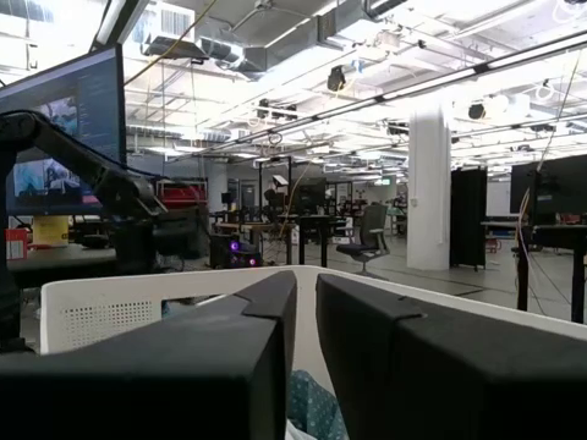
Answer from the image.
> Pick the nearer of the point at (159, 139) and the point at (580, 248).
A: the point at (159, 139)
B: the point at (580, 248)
B
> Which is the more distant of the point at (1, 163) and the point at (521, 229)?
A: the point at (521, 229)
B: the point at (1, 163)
A
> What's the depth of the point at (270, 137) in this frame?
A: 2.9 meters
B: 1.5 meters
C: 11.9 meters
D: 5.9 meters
D
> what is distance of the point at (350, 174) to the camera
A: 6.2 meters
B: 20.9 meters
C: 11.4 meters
A
